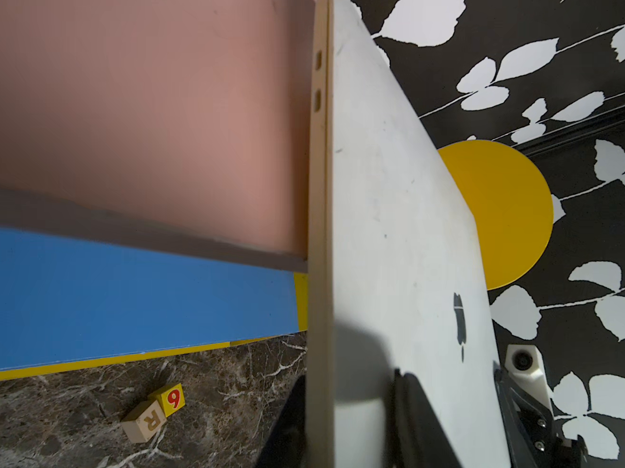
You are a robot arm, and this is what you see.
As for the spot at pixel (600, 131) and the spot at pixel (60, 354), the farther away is the spot at pixel (600, 131).
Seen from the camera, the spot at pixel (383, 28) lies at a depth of 373 mm.
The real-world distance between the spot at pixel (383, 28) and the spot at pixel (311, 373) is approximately 413 mm.
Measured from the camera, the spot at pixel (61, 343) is 279 mm away.
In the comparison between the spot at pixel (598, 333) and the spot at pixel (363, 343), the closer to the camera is the spot at pixel (363, 343).
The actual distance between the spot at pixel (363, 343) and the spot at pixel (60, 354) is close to 286 mm.
